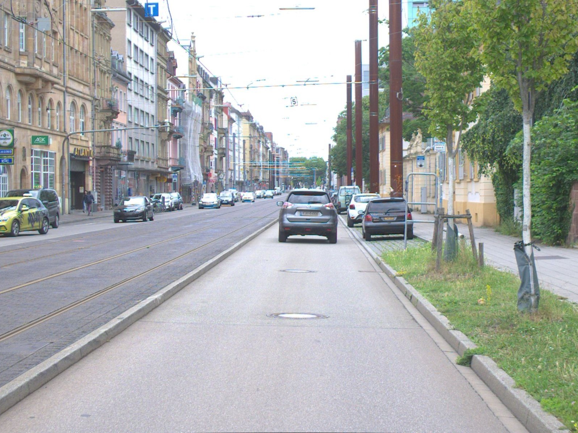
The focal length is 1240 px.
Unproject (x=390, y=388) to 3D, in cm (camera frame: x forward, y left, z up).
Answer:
(1013, -83, -140)

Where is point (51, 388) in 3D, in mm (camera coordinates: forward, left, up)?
(9523, 1823, -1314)

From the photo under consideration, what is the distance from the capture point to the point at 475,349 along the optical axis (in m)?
11.9

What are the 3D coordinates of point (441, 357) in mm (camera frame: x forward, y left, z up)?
(12038, -1488, -1367)

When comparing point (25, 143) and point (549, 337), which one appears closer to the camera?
point (549, 337)

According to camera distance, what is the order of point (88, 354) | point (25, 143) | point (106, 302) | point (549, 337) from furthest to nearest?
point (25, 143)
point (106, 302)
point (549, 337)
point (88, 354)

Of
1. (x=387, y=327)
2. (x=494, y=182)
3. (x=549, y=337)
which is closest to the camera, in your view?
(x=549, y=337)

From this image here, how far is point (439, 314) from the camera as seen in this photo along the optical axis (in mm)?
15476

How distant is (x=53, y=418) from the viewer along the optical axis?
334 inches

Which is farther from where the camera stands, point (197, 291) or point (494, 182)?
point (494, 182)

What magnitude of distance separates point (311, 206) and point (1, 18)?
32.8 metres

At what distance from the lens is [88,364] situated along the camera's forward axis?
430 inches

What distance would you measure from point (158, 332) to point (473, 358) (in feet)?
12.8

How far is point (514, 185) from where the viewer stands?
40.9 metres

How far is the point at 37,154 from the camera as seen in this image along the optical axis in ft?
237

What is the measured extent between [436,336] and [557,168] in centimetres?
1933

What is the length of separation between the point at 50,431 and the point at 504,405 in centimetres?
344

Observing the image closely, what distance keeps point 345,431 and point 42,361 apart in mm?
3299

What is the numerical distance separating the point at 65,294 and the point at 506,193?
31649 millimetres

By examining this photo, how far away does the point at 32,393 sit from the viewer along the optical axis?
895cm

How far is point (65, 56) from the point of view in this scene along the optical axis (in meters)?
77.2

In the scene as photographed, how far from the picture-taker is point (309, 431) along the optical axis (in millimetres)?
8195

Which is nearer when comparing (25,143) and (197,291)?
(197,291)
